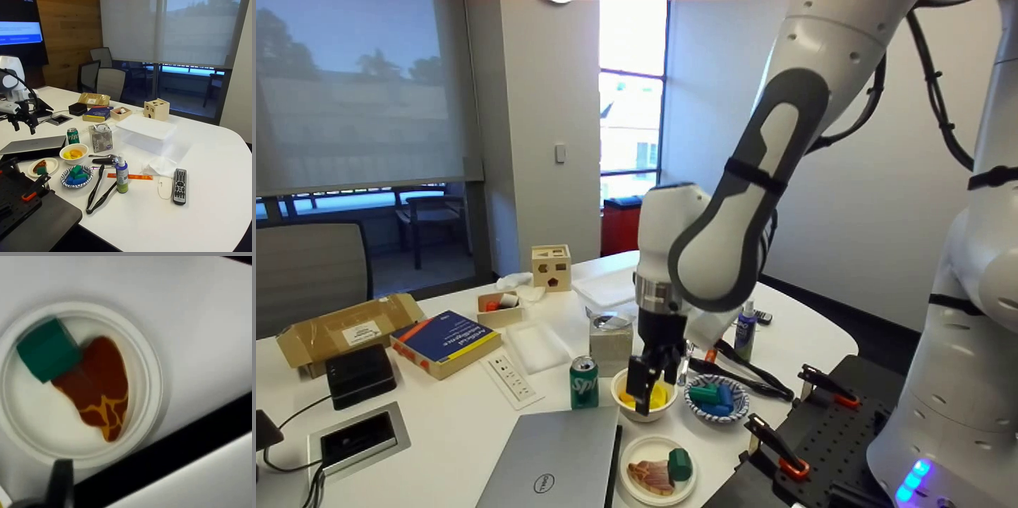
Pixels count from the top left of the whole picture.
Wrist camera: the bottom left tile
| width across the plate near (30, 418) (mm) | 154 |
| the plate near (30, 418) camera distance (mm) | 362 |
